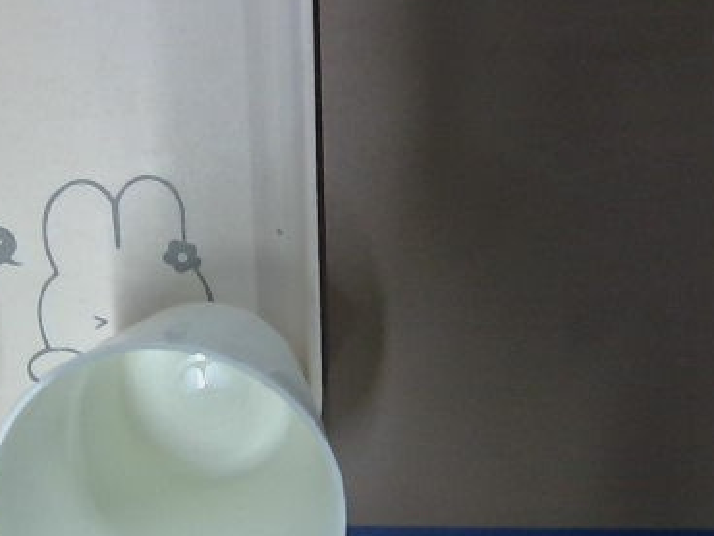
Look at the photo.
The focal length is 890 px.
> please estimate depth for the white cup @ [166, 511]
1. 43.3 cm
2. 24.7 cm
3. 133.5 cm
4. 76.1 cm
2. 24.7 cm
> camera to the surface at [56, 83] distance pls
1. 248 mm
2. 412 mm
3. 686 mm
1. 248 mm
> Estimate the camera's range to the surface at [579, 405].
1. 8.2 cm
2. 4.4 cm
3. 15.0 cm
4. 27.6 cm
4. 27.6 cm
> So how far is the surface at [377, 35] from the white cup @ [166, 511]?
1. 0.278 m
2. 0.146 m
2. 0.146 m
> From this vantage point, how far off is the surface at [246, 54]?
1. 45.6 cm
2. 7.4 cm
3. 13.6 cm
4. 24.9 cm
4. 24.9 cm
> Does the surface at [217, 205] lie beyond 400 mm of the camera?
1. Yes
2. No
2. No
